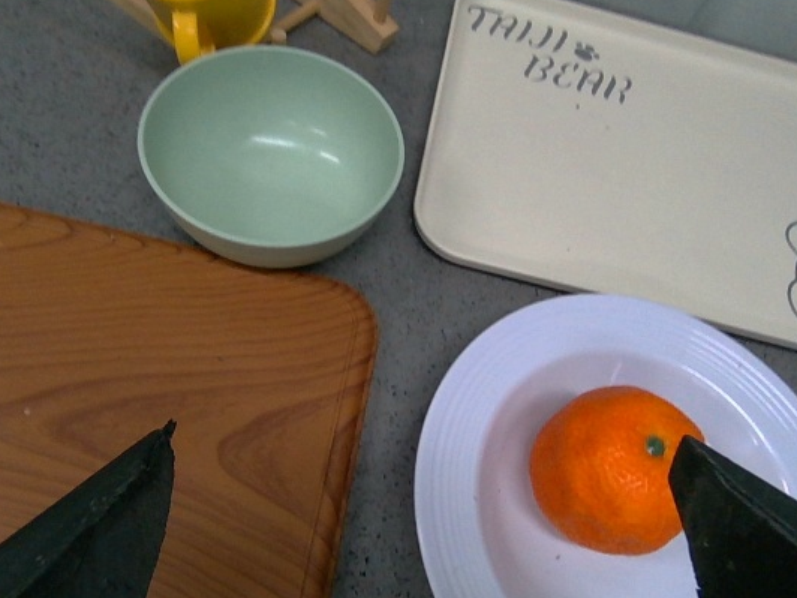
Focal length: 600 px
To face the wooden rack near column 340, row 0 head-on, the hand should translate 2.4 cm left and 6.9 cm up.
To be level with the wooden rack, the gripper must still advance 40.6 cm.
